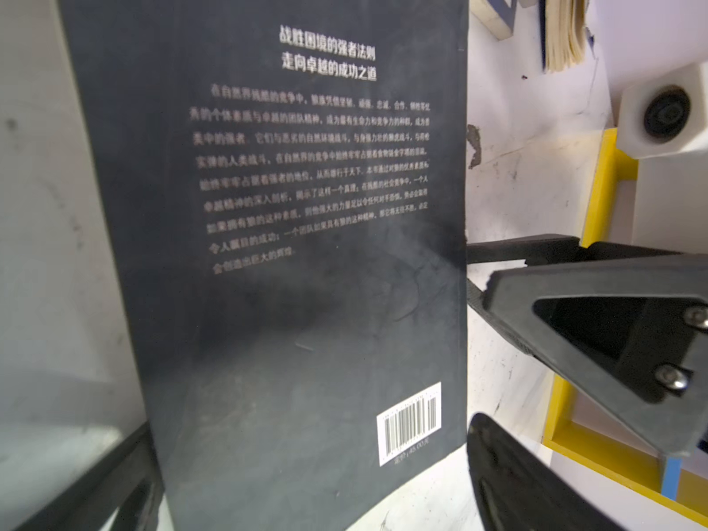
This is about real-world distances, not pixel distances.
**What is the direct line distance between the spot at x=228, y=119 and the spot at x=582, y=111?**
About 51.1 centimeters apart.

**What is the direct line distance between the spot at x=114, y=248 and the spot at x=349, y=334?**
About 8.3 centimeters apart.

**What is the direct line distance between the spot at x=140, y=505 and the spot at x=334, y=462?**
About 7.0 centimeters apart.

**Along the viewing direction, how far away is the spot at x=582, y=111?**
Estimated at 43.2 centimeters.

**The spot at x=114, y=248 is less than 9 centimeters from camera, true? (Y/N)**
Y

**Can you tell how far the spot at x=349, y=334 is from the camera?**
About 12.0 centimeters.

